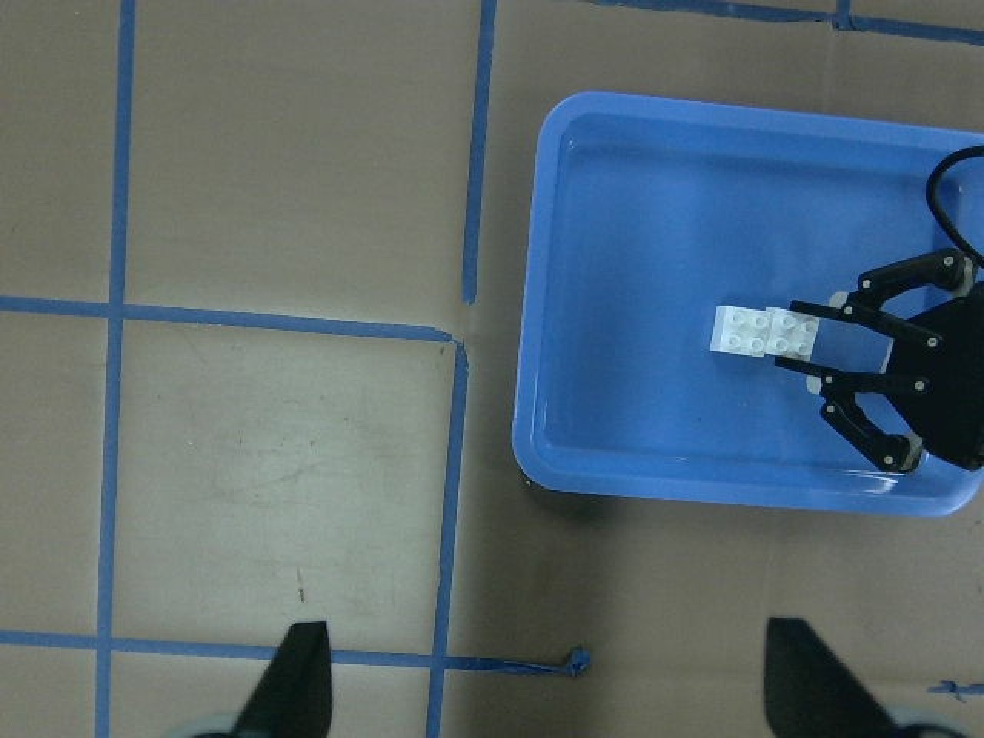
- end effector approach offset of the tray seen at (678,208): 36.2 cm
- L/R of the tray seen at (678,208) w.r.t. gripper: right
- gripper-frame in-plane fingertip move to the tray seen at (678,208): right: 11.4 cm, up: 13.3 cm
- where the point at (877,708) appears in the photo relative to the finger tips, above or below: below
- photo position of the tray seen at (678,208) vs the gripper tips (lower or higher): higher
